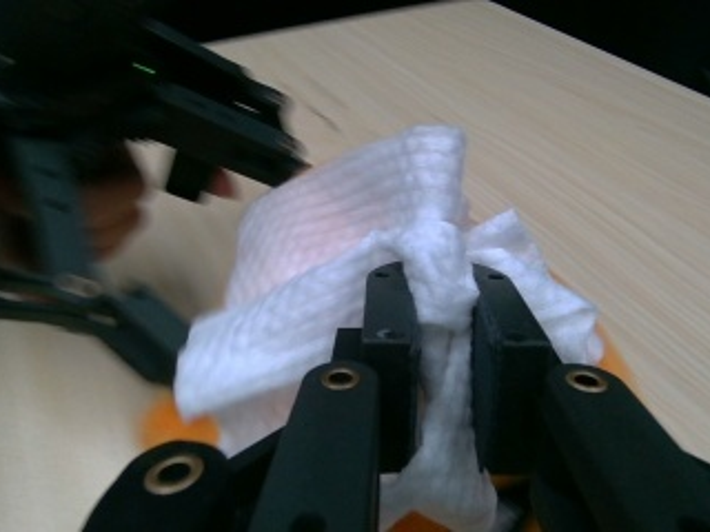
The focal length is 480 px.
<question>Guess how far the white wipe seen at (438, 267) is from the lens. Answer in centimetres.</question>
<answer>I'd estimate 9.2 centimetres.</answer>
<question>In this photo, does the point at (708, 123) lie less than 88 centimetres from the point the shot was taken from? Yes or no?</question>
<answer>Yes.</answer>
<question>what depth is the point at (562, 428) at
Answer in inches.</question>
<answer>2.3 inches, roughly.</answer>
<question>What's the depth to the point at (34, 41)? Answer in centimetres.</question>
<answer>About 13.8 centimetres.</answer>
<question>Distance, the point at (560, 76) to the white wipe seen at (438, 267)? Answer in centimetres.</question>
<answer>roughly 44.7 centimetres</answer>
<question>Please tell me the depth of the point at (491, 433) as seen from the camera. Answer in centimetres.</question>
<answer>Around 7.3 centimetres.</answer>
